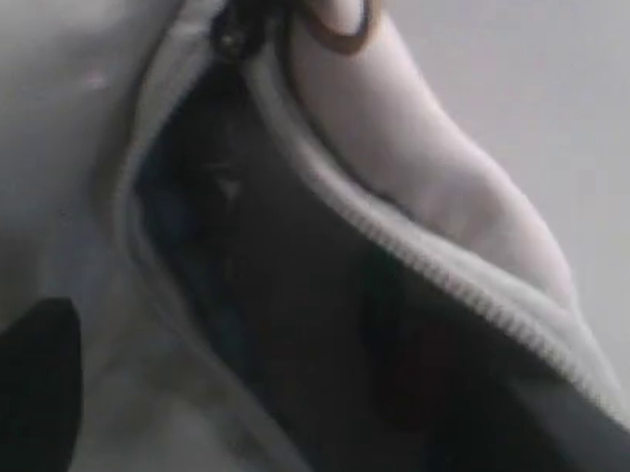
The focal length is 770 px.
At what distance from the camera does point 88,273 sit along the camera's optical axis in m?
0.131

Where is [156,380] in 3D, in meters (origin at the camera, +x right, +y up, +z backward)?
(-0.028, -0.025, -0.137)

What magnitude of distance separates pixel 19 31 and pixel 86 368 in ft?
0.190

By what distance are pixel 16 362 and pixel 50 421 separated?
1.3cm

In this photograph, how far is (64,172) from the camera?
123 millimetres

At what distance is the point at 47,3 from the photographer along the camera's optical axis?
0.381ft

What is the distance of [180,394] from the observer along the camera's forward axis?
13.7 cm

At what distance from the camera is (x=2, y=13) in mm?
116

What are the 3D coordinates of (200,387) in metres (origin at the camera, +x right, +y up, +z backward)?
(-0.020, -0.026, -0.137)

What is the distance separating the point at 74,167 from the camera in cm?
12.4

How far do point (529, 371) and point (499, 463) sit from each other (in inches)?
0.49

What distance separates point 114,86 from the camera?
12.3 centimetres

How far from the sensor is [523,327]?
0.099 metres

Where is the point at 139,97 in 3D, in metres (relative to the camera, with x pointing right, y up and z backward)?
(-0.029, 0.023, -0.126)

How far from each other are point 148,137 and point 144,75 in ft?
0.038

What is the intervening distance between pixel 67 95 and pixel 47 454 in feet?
0.174

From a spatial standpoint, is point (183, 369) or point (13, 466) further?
point (183, 369)

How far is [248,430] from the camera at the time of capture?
0.137 m

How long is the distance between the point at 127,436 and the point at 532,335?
7.2cm

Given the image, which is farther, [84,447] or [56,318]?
[84,447]

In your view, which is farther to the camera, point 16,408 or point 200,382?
point 200,382
